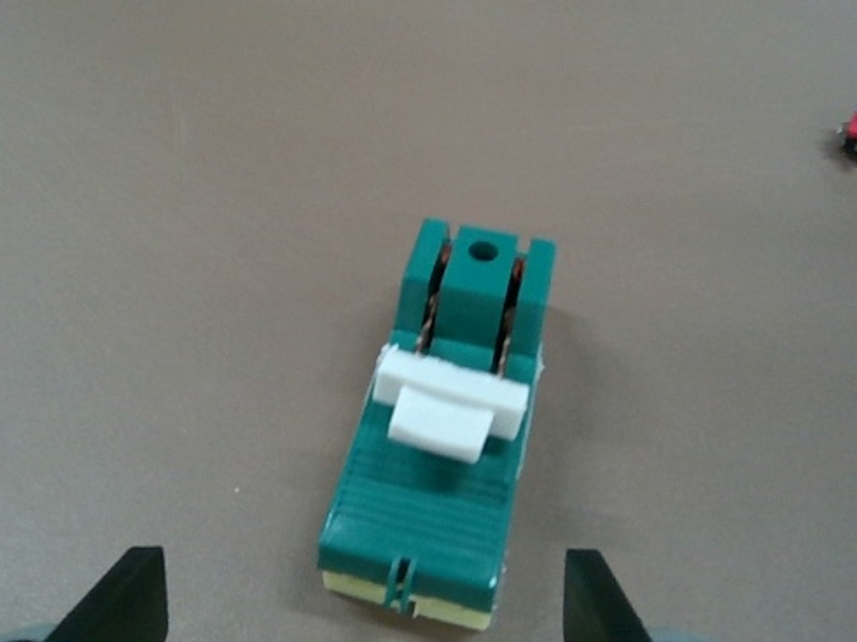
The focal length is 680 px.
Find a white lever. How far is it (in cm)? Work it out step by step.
Location: (446, 401)
Edge pixels: (372, 386), (518, 430)
Span in the image = sqrt((518 - 372)^2 + (430 - 386)^2) = 152 px
Real span: about 3.8 cm
Depth = focal length * real span / span in the image = 680 * 3.8 / 152 = 17.0 cm
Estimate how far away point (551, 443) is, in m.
0.211
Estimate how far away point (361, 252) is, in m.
0.265
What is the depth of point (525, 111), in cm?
33.4
